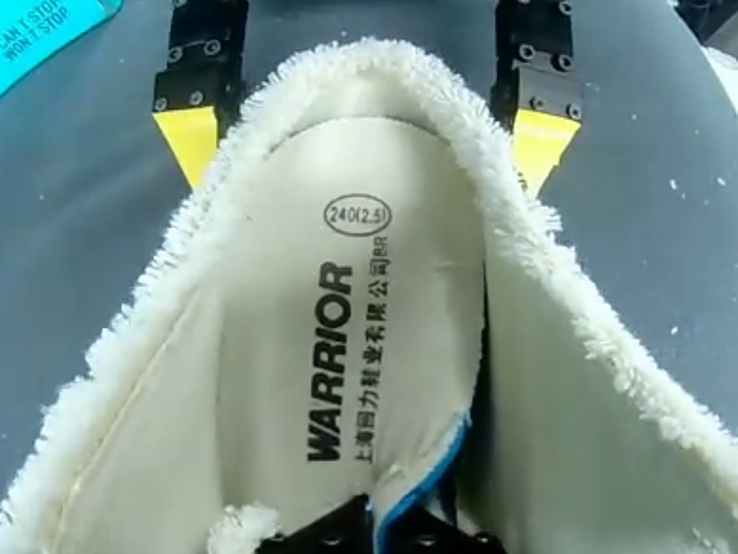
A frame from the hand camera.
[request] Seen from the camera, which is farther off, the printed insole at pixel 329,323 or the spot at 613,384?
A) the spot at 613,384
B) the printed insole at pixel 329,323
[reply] B
